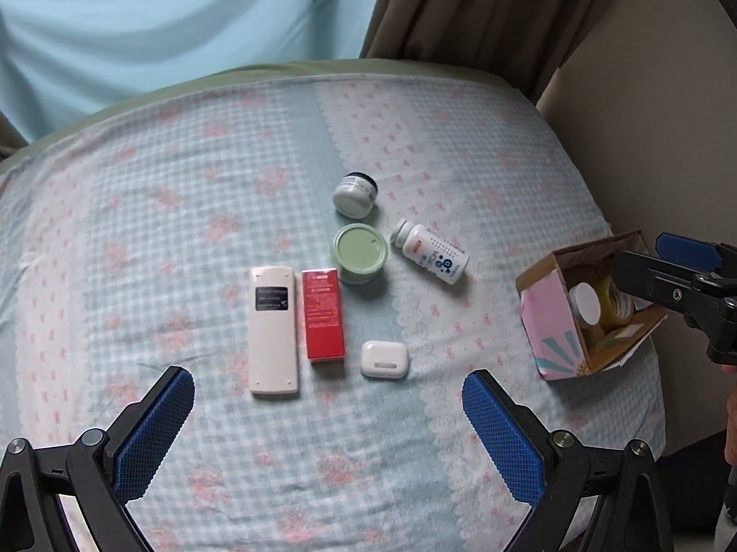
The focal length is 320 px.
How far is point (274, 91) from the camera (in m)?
0.528
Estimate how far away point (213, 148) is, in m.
0.472
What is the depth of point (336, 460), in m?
0.330
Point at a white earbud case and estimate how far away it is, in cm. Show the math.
Position in the image: (384, 359)
Endpoints: (383, 379), (386, 341)
Size in the image = √((386 - 383)² + (379 - 341)²) = 38 px
Actual size ≈ 4.6 cm
Distance = focal length · actual size / size in the image = 320 · 4.6 / 38 = 38.7 cm
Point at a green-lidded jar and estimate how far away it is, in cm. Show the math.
Position in the image: (359, 252)
Endpoints: (332, 254), (388, 254)
Size in the image = 388 - 332 = 56 px
Actual size ≈ 6.9 cm
Distance = focal length · actual size / size in the image = 320 · 6.9 / 56 = 39.4 cm
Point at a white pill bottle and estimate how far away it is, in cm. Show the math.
Position in the image: (429, 258)
Endpoints: (395, 229), (464, 272)
Size in the image = √((464 - 395)² + (272 - 229)²) = 81 px
Actual size ≈ 10.7 cm
Distance = focal length · actual size / size in the image = 320 · 10.7 / 81 = 42.3 cm
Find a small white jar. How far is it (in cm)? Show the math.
Position in the image: (354, 194)
Endpoints: (343, 216), (368, 175)
Size in the image = √((368 - 343)² + (216 - 175)²) = 48 px
Actual size ≈ 6.6 cm
Distance = focal length · actual size / size in the image = 320 · 6.6 / 48 = 44.0 cm
